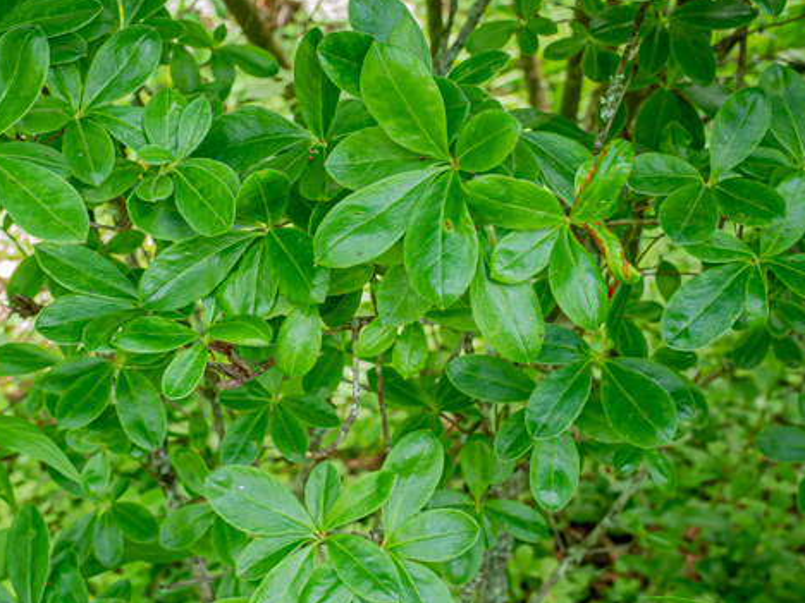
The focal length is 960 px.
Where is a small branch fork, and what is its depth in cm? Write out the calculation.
Position in the image: (620, 81)
Opposite edges: (596, 152), (645, 2)
Apparent size = sqrt((645 - 596)^2 + (152 - 2)^2) = 158 px
Real size: about 8.5 cm
Depth = focal length * real size / apparent size = 960 * 8.5 / 158 = 51.6 cm
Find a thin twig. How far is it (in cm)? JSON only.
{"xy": [575, 555], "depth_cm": 78.9}
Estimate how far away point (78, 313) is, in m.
0.467
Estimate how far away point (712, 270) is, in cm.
45.5
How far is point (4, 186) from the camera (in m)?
0.426
